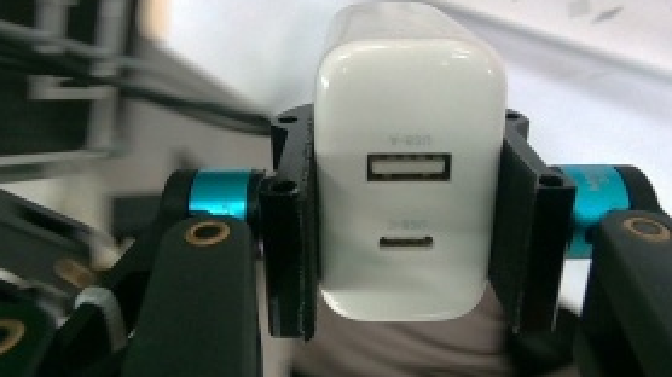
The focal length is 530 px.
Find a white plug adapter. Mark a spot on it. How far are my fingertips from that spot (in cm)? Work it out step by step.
Where the fingertips would meet: at (383, 187), depth ~ 11.2 cm
White plug adapter: at (412, 80), depth ~ 9.0 cm
Ahead = object depth - fingertip depth = 9.0 - 11.2 = -2.2 cm
Right of the fingertips ~ 0.3 cm
Down from the fingertips ~ -2.0 cm
Total distance = sqrt(ahead**2 + right**2 + down**2) = sqrt((-2.2)**2 + 0.3**2 + (-2.0)**2) = 3.0 cm
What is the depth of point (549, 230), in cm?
8.5
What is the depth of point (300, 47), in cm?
38.1
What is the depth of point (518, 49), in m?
0.286
